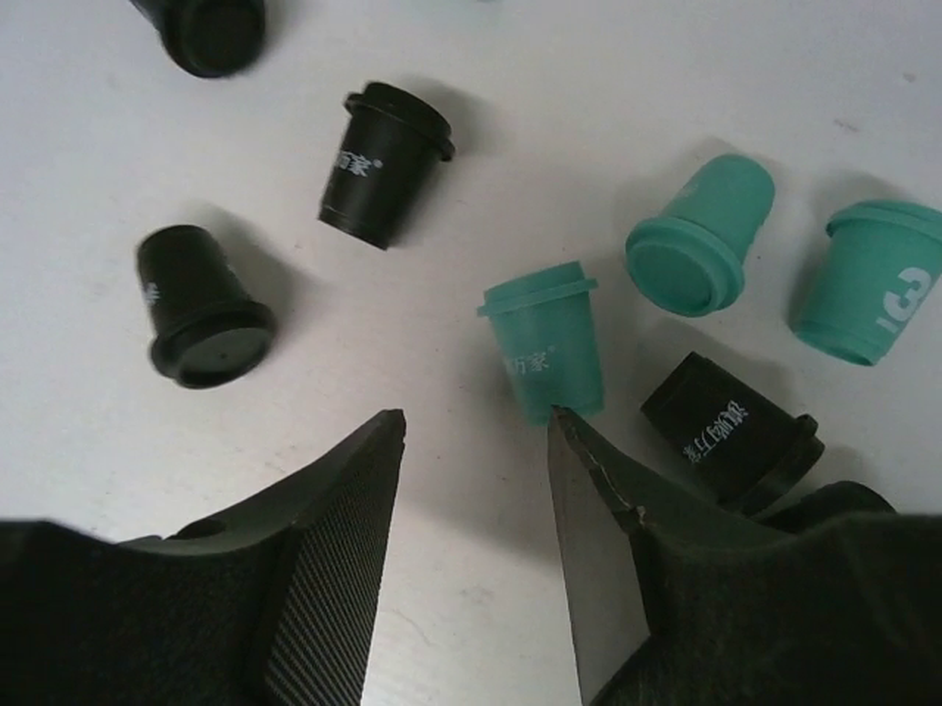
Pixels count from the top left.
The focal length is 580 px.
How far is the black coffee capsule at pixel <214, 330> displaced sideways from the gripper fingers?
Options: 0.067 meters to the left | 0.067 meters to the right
0.067 meters to the left
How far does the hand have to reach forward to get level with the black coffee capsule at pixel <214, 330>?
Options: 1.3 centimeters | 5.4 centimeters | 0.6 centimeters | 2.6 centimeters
2.6 centimeters
